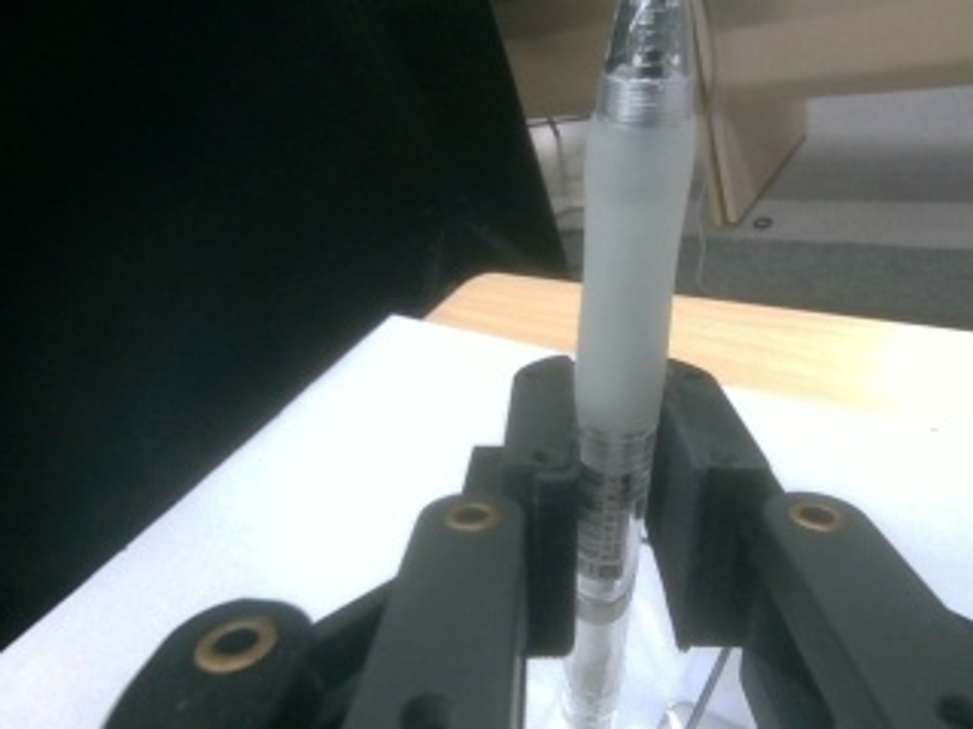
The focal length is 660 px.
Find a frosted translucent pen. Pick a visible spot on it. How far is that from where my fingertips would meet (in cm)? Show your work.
Where the fingertips would meet: at (601, 415), depth ≈ 11.2 cm
Frosted translucent pen: at (643, 123), depth ≈ 6.3 cm
Forward = object depth - fingertip depth = 6.3 - 11.2 = -4.9 cm
Right of the fingertips ≈ 0.0 cm
Down from the fingertips ≈ -3.2 cm
Total distance = sqrt(forward^2 + right^2 + down^2) = sqrt((-4.9)^2 + 0.0^2 + (-3.2)^2) = 5.9 cm
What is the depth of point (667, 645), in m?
0.262
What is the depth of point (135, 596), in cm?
37.4
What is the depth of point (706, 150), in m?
1.645
